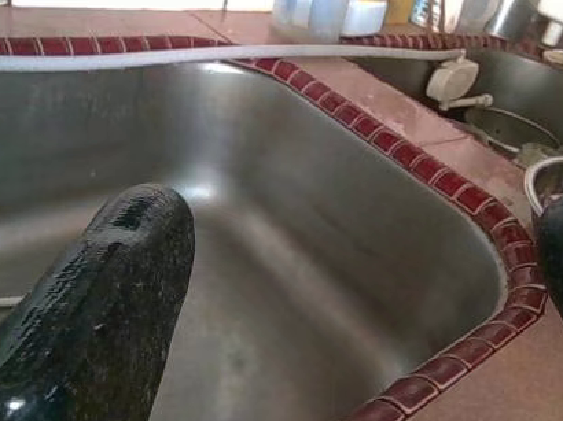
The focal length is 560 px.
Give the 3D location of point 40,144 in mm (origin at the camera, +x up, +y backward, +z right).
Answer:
(48, -412, -173)

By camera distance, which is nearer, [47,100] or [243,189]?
[47,100]

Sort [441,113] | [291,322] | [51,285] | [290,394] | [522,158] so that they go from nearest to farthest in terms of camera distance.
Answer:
[51,285] < [290,394] < [291,322] < [522,158] < [441,113]

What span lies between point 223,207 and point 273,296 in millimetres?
99

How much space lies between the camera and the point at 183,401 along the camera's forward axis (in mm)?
370

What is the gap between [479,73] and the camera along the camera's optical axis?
736mm

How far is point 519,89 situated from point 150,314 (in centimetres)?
78.1

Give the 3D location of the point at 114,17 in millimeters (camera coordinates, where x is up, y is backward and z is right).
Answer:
(158, -456, -136)

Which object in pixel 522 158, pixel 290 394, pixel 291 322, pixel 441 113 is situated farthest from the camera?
pixel 441 113

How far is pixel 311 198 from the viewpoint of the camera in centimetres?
44.9

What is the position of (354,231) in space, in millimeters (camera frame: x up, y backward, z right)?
(-16, -420, 56)

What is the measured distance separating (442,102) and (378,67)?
0.16 meters

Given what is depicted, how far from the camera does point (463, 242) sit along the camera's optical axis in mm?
344

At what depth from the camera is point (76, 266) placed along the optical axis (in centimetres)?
7.3

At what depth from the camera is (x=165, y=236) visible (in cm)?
9.0

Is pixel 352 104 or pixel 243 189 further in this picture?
pixel 243 189

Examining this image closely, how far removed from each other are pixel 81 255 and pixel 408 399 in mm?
159

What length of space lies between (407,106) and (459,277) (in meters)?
0.16

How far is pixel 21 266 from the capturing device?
429 millimetres

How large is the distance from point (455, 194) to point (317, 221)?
0.424 feet

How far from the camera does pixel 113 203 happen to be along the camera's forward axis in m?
0.10

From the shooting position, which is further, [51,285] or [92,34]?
[92,34]

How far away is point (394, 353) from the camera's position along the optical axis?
40.7 centimetres
